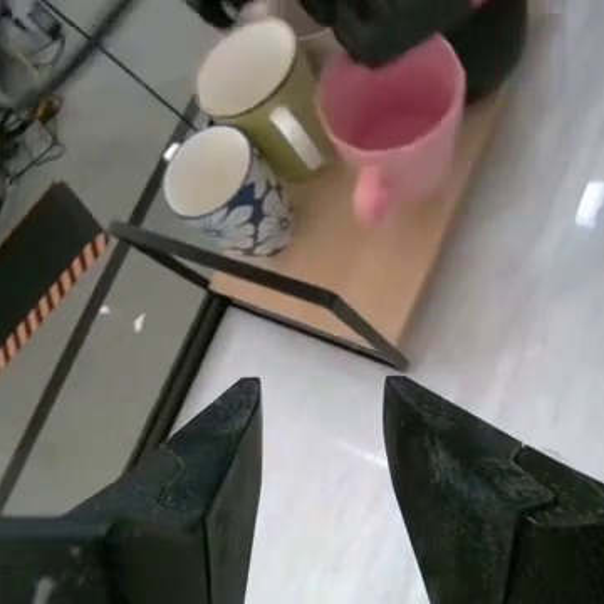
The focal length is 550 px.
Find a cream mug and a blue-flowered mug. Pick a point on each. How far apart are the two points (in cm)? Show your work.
Cream mug: at (254, 83), depth ≈ 42.5 cm
Blue-flowered mug: at (222, 177), depth ≈ 42.2 cm
Gap across the image ≈ 7.9 cm
Depth gap = 42.5 − 42.2 = 0.3 cm
Distance = √(gap across the image² + depth gap²) = √(7.9² + 0.3²) = 7.9 cm
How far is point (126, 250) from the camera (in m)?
1.90
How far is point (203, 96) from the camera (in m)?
0.44
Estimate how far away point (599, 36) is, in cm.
48.6
